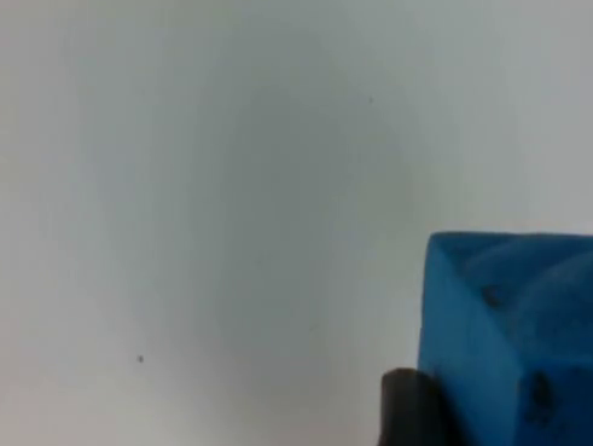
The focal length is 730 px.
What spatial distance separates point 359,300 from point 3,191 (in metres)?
0.16

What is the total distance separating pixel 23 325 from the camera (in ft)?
1.02

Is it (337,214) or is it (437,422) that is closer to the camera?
(437,422)

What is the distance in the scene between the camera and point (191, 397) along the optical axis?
30.7 centimetres

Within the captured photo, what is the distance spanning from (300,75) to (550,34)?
11.3 cm

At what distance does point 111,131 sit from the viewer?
0.32 m

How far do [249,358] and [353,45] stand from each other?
0.14 metres

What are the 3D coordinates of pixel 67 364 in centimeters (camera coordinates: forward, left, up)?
(30.8, 9.5, -5.9)

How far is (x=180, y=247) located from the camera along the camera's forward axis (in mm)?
315

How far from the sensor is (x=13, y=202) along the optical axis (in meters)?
0.32

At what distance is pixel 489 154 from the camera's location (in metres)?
0.32

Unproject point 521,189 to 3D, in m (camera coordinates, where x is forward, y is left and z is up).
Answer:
(0.320, -0.098, 0.015)

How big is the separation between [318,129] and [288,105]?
0.02m

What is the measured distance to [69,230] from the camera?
0.32m

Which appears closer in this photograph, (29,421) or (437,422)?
(437,422)

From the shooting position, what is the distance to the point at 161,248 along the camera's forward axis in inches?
12.40

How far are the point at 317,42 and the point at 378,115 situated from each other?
1.68 inches

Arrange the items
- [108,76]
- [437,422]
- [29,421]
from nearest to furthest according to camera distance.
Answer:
[437,422]
[29,421]
[108,76]

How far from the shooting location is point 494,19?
330 mm

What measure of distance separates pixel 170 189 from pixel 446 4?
0.15m

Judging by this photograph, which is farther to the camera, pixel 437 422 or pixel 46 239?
pixel 46 239

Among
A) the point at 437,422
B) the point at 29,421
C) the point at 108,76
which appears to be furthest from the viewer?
the point at 108,76

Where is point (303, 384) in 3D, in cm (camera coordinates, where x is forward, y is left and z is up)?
(30.8, -0.3, -6.8)
